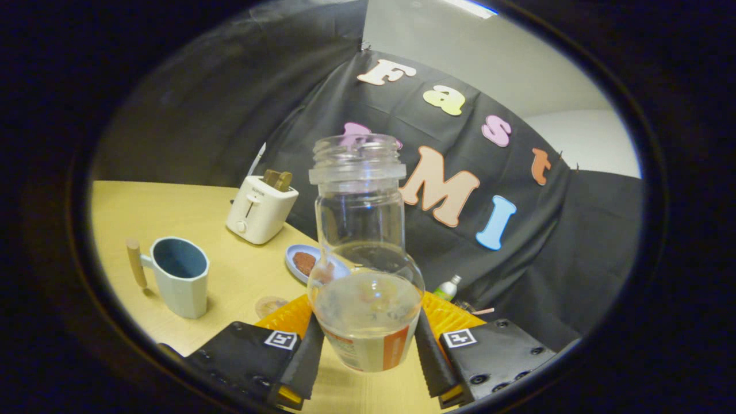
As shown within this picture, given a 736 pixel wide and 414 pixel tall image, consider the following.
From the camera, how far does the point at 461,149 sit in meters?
0.858

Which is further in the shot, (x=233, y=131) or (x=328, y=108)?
(x=328, y=108)

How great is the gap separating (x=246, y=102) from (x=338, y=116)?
1.726 ft

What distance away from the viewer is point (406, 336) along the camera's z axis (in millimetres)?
86

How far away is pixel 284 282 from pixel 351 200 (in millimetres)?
382

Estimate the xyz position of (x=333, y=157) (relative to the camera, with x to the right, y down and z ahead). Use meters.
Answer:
(-0.017, -0.028, 0.078)

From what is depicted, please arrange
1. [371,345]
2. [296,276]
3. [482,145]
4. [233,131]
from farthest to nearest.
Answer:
[482,145] > [233,131] > [296,276] > [371,345]

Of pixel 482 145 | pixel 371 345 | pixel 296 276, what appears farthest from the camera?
pixel 482 145

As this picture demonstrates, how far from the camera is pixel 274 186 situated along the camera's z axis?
480 millimetres

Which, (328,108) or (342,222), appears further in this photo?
(328,108)

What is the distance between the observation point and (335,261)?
8.8 cm

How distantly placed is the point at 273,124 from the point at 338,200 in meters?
1.114

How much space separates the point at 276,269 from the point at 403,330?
15.71 inches

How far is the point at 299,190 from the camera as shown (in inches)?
35.05

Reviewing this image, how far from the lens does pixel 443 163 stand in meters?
0.847

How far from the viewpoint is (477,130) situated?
2.819 feet

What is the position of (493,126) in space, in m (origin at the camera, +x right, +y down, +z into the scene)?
(0.762, -0.632, 0.876)

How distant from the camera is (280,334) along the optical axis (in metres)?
0.066

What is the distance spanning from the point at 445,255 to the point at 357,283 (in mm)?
834

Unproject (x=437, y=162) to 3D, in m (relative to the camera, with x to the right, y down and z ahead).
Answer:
(0.316, -0.287, 0.846)

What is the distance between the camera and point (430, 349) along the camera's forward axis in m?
0.064

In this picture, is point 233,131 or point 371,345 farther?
point 233,131

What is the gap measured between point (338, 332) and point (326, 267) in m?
0.042
